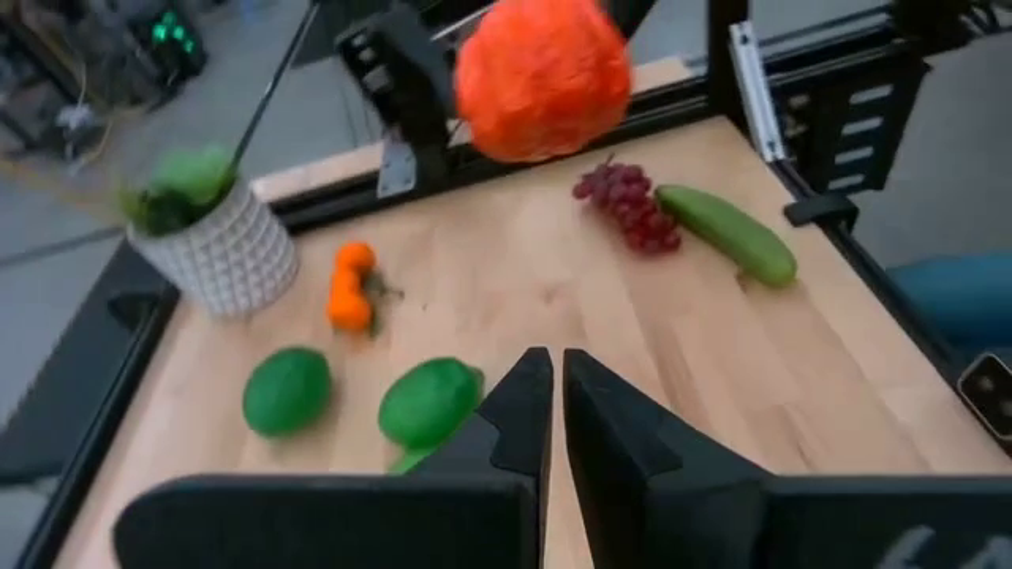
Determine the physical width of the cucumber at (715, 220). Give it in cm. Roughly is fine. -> roughly 4 cm
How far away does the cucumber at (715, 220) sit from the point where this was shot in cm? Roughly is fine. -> roughly 47 cm
